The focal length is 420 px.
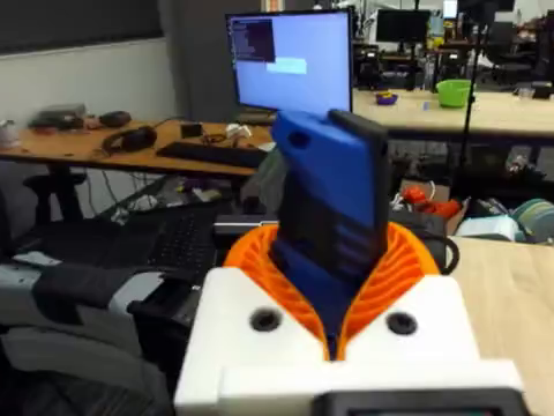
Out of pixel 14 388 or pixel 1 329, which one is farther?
pixel 14 388

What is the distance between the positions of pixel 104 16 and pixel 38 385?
6.429 feet

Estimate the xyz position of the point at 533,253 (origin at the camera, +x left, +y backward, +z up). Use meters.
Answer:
(-0.491, -0.764, -0.088)

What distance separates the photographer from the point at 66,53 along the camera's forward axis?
232.6 centimetres

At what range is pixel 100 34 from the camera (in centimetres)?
251.1

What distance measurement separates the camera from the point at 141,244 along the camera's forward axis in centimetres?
88.4

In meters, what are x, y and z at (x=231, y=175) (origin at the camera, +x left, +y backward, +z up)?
(0.152, -1.450, 0.112)

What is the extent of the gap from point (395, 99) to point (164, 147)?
1.37 m

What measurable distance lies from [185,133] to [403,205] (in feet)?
3.59

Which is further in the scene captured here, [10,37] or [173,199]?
[173,199]

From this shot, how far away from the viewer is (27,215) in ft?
7.08

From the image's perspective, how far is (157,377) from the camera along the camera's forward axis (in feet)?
1.29

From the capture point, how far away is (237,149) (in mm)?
1624

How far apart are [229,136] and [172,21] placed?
5.428 ft

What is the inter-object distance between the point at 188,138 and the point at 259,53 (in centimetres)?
49.3

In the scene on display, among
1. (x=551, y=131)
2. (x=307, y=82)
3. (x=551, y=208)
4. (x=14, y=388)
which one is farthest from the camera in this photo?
(x=551, y=131)

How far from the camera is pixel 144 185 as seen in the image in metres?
3.14

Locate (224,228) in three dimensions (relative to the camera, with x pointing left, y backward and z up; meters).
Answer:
(0.035, -0.293, -0.014)

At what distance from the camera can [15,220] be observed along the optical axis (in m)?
2.11

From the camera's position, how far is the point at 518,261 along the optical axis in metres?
0.74

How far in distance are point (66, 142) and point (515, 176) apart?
214.2 centimetres

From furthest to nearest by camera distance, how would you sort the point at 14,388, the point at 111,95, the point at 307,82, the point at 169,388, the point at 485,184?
1. the point at 111,95
2. the point at 485,184
3. the point at 14,388
4. the point at 307,82
5. the point at 169,388

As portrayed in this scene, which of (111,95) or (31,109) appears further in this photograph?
(111,95)
